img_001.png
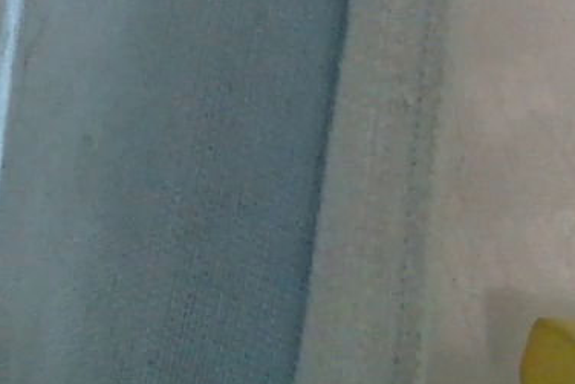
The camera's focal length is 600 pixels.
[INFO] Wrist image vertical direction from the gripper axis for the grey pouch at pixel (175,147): up
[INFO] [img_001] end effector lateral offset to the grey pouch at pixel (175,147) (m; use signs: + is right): -0.007
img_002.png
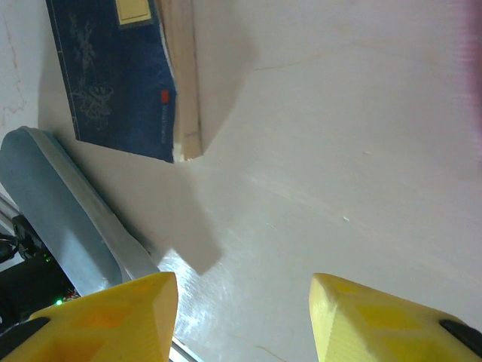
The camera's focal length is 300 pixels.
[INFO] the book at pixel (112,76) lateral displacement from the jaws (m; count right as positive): -0.087
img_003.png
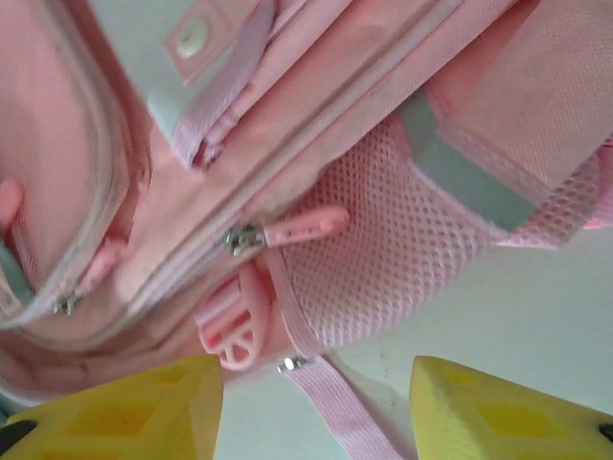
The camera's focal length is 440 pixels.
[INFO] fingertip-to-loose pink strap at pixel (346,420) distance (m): 0.145
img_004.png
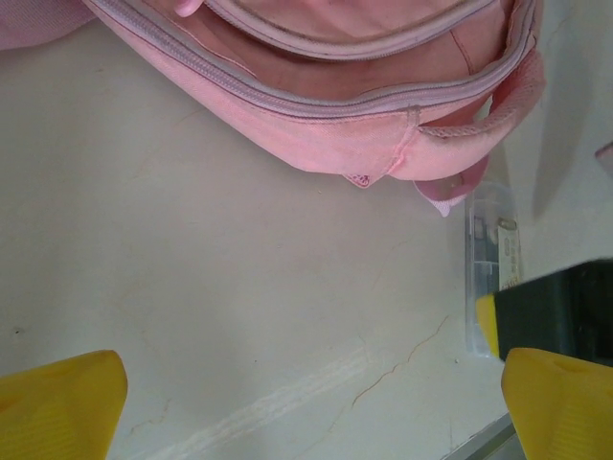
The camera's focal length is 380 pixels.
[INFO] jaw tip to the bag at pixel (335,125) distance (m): 0.120
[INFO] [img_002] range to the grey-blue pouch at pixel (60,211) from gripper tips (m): 0.208
